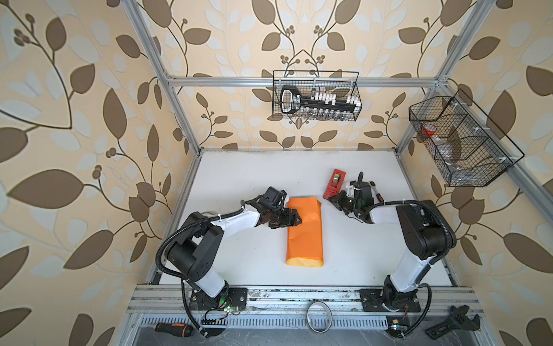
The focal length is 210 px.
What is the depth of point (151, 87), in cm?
85.9
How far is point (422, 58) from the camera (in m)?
0.870
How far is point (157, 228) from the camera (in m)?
0.878
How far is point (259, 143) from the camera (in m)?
1.233
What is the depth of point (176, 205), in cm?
106.2
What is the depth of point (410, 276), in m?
0.580
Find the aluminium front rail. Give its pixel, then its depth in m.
(280, 307), 0.742 m
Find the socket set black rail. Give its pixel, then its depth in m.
(291, 101), 0.858 m
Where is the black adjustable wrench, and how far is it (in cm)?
(458, 319), 70.7 cm
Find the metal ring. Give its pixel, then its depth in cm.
(330, 310), 74.2 cm
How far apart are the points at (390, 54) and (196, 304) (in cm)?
119.7
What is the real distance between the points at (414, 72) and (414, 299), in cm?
89.9
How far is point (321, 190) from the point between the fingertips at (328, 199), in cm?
7.5
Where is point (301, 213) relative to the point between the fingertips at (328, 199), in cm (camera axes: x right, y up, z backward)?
-13.3, -5.0, 9.1
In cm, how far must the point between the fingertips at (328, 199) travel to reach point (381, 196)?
26.2
